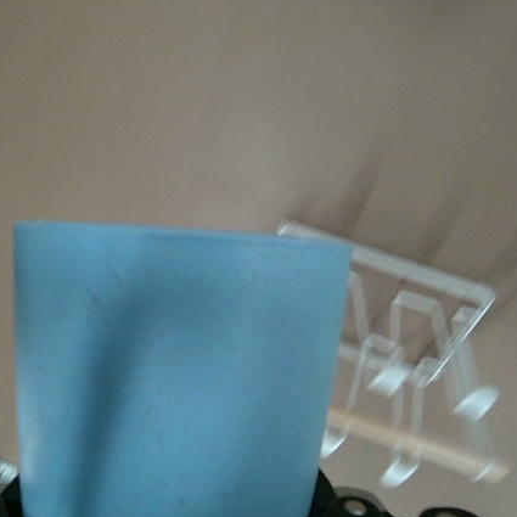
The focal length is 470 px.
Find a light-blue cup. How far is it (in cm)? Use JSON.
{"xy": [176, 348], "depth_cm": 9.5}
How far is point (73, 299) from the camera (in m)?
0.095
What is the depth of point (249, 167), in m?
0.476
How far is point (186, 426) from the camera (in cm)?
9.9
